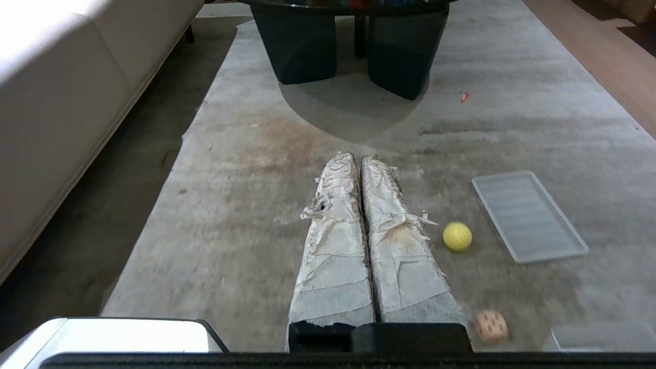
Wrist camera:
The real-world width of the ball is close to 6.7 centimetres.
A gripper closing on the beige-pink die needs an opening of about 5.7 centimetres.
Measured from the camera, the farther of the beige-pink die and the rug is the rug.
Of the sofa and the table, the one farther from the camera is the table.
